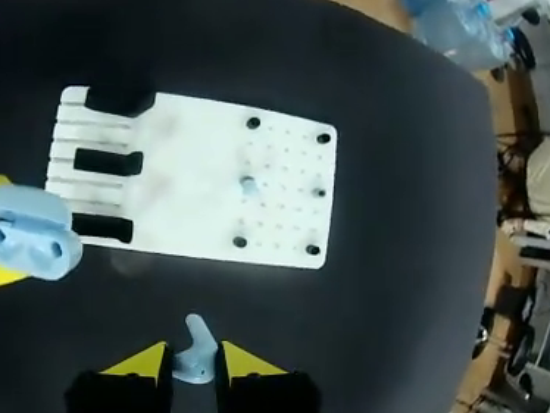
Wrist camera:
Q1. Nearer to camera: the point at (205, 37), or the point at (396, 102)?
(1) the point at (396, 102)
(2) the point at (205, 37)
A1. (2) the point at (205, 37)

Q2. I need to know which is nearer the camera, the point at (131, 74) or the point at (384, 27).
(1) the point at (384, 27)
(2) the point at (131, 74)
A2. (2) the point at (131, 74)

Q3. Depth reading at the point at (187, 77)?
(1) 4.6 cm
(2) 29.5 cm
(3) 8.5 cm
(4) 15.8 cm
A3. (2) 29.5 cm

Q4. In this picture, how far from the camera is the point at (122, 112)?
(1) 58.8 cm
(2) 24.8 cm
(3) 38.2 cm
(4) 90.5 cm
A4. (2) 24.8 cm

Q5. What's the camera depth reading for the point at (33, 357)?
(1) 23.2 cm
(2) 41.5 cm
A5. (1) 23.2 cm

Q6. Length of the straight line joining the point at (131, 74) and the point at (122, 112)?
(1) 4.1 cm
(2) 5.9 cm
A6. (2) 5.9 cm

